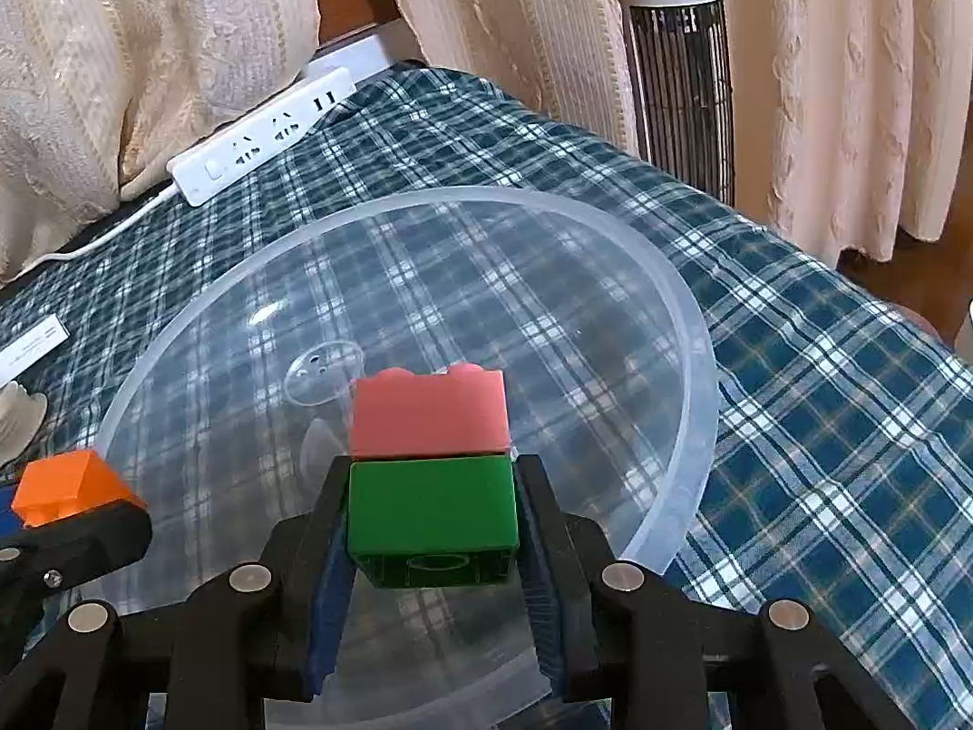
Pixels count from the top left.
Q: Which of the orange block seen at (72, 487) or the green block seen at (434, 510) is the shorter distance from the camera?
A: the green block
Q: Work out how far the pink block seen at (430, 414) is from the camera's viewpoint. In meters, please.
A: 0.112 meters
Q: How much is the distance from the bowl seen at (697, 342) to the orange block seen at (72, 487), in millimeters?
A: 178 millimeters
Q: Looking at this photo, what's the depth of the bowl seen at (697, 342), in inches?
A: 5.6 inches
